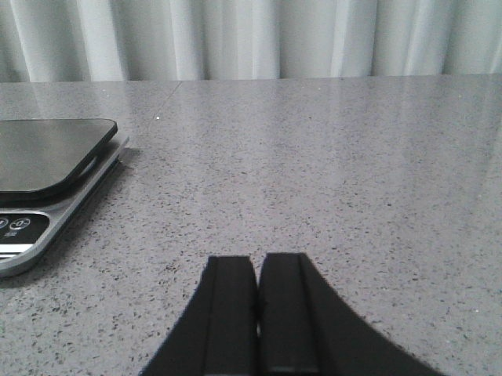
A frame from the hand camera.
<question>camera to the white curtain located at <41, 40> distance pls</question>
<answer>26.0 inches</answer>
